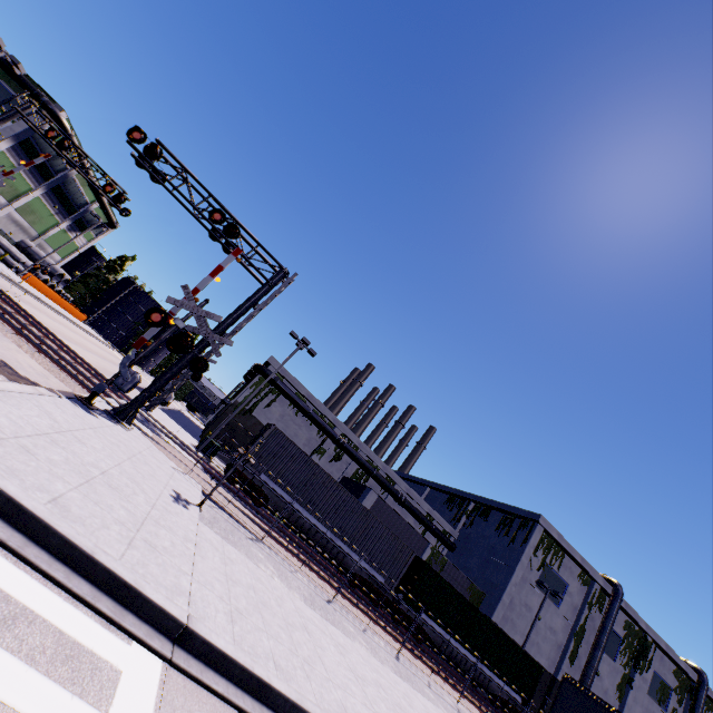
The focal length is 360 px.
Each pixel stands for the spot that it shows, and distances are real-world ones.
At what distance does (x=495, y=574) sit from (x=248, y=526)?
3198 cm

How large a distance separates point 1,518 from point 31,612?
1381mm

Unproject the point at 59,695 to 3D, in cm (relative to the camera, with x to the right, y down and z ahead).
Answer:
(-256, 292, 307)

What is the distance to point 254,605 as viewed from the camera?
742cm

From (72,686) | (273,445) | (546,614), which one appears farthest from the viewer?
(546,614)

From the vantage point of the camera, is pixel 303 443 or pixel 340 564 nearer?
pixel 340 564

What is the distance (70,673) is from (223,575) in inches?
179

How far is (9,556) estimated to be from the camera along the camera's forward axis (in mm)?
3988

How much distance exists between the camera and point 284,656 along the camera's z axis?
638 cm

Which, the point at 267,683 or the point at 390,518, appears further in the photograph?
the point at 390,518

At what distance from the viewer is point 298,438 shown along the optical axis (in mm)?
38750

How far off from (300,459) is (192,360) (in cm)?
993

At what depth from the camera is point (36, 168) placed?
3972cm

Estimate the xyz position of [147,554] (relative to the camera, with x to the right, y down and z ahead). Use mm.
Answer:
(-3410, 3228, 5820)

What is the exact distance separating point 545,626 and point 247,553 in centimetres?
3789

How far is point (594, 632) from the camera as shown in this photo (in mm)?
37438

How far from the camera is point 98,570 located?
15.1ft

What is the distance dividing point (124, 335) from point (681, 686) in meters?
100

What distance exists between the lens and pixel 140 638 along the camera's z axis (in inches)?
171

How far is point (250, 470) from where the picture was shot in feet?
64.6

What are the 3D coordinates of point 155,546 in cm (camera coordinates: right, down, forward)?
(-355, 335, 629)

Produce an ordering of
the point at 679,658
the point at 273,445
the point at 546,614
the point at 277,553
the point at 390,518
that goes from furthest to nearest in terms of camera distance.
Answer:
the point at 679,658 > the point at 546,614 > the point at 390,518 > the point at 273,445 > the point at 277,553

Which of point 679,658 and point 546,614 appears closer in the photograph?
point 546,614
